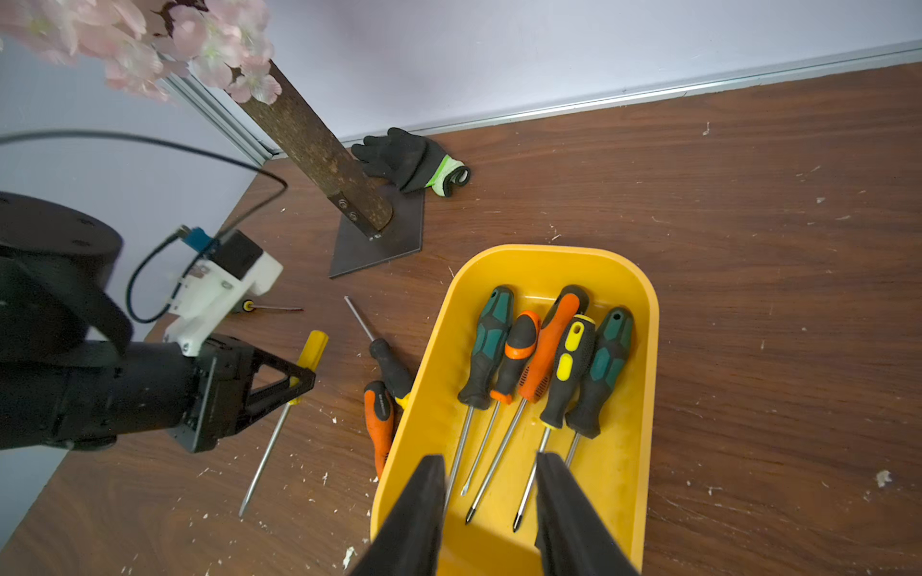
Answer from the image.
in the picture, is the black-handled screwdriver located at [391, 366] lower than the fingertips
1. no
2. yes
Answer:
1
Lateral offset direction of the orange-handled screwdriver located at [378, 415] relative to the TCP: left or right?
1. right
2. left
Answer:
2
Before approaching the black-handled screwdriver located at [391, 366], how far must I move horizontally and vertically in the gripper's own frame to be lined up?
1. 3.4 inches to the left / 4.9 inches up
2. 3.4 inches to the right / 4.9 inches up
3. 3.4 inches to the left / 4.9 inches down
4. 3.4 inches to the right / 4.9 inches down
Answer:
3
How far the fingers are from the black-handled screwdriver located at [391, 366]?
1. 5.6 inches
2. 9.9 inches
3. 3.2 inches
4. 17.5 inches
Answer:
2
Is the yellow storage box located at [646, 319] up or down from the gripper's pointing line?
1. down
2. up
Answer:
1
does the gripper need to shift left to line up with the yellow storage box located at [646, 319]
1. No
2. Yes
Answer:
1
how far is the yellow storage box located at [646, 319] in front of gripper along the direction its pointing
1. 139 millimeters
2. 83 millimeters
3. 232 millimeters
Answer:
1
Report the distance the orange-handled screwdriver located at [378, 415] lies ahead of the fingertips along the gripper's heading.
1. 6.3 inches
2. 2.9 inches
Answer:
1
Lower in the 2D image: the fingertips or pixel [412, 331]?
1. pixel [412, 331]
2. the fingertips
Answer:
2
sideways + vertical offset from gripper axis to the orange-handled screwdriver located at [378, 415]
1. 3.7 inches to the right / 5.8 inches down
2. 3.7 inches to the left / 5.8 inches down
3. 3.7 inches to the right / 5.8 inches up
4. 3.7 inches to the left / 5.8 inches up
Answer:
2
